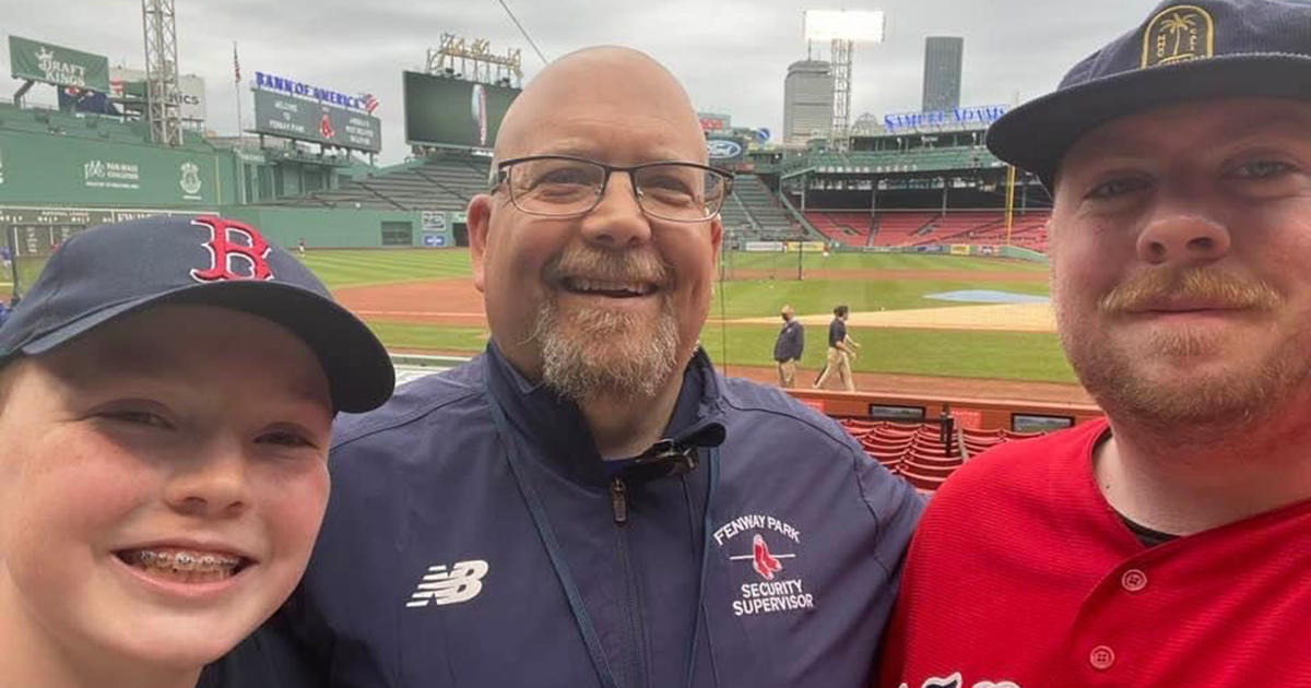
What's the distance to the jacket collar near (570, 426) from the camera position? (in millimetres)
604 millimetres.
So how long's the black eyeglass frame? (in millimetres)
151 millimetres.
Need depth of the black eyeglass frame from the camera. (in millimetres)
617 millimetres.
